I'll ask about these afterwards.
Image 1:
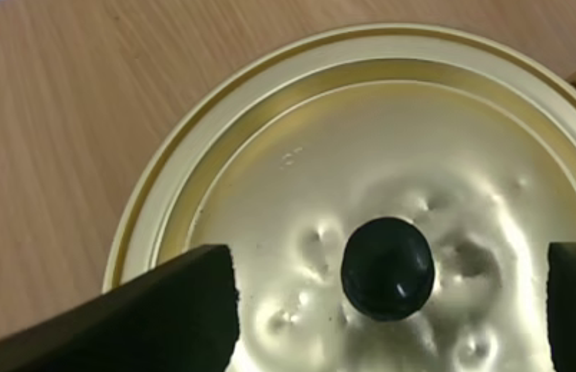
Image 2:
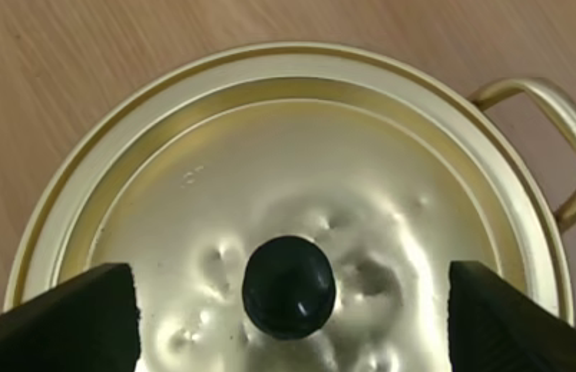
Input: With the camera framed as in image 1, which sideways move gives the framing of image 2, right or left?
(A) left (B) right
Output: B
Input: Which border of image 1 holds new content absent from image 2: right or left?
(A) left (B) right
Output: A
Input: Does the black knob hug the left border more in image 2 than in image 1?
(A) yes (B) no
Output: A
